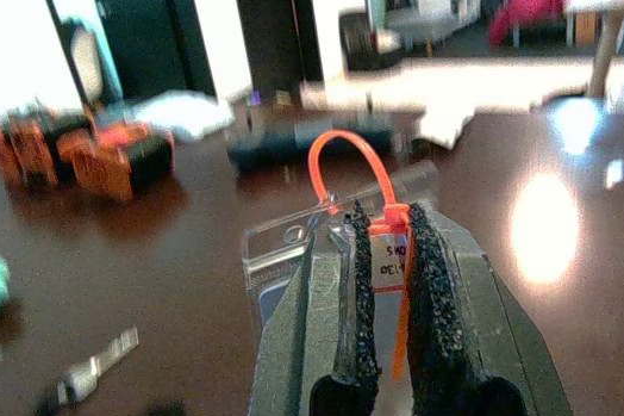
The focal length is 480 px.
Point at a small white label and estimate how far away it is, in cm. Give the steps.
Position in the image: (388, 248)
Edge pixels: (388, 235), (388, 291)
Size in pixels = 291 - 235 = 56 px
Actual size: about 1.2 cm
Distance from the camera = focal length * actual size / size in pixels = 480 * 1.2 / 56 = 10.3 cm
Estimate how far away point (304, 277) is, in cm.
8.2
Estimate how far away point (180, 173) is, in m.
0.578
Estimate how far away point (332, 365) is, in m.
0.068
